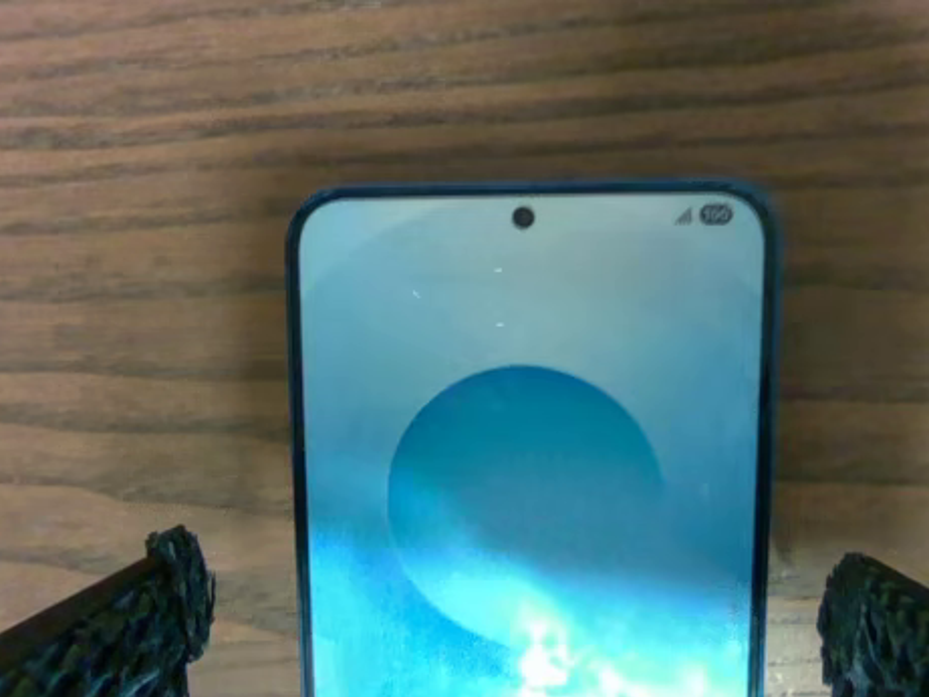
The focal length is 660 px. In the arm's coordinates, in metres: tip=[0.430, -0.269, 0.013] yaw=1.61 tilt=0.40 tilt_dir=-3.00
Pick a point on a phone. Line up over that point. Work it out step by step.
Phone: pixel (535, 319)
Where the gripper would land: (510, 578)
Error right in the image ≈ 0.004 m
Error up in the image ≈ 0.041 m
Image right, in the arm's axes = (cos(yaw), sin(yaw)) = (cos(1.61), sin(1.61)) = (-0.039, 0.999)
Image up, in the arm's axes = (-sin(yaw), cos(yaw)) = (-0.999, -0.039)
Move = error right × image right + error up × image up = 0.004 × (-0.039, 0.999) + 0.041 × (-0.999, -0.039) = (-0.041, 0.002) m
Target = tip + move = (0.430, -0.269) + (-0.041, 0.002) = (0.389, -0.267) m
Distance to move = √((-0.041)² + 0.002²) = 0.041 m
Lined up to begin with (within 0.02 m)? 0.041 ≥ 0.02, so no
